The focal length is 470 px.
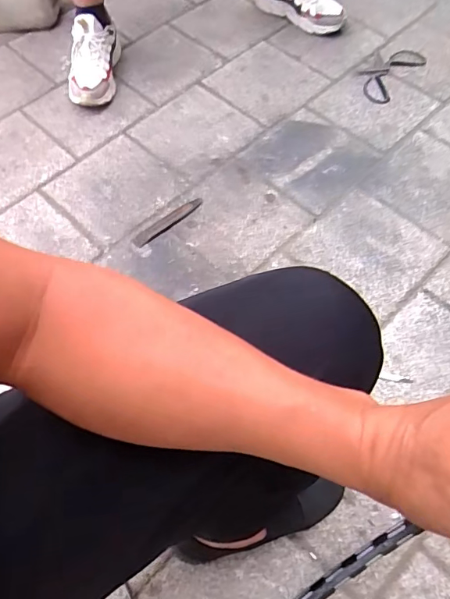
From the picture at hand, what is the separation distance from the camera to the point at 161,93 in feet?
3.767

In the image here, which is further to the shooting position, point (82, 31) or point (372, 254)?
point (82, 31)

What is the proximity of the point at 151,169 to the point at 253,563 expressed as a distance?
2.601 feet

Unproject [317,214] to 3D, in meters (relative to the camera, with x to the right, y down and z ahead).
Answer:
(0.195, -0.179, 0.984)

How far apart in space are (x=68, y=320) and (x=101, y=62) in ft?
3.386

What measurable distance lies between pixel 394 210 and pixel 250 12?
73.7 centimetres

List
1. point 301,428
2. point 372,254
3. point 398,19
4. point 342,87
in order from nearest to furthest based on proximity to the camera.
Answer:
point 301,428 → point 372,254 → point 342,87 → point 398,19

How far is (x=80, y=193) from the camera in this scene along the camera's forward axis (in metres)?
1.008

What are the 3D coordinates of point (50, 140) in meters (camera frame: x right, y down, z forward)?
(-0.408, -0.373, 1.086)

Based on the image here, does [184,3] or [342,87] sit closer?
[342,87]

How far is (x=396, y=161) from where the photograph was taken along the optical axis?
1.049m

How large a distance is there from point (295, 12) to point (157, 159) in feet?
1.944

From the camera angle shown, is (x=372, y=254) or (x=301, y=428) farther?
(x=372, y=254)

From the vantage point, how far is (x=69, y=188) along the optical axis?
1012 millimetres

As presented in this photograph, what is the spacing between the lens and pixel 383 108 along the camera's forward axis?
1124mm

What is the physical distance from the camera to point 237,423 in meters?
0.265

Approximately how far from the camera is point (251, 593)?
0.667 m

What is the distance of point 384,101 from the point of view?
113.4 cm

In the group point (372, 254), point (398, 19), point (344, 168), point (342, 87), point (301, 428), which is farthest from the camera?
point (398, 19)

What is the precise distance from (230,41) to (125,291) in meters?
1.188

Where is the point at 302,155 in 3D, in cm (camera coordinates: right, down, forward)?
(17.5, -32.5, 105.6)

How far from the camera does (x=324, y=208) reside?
3.248ft

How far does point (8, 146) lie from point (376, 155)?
835 mm
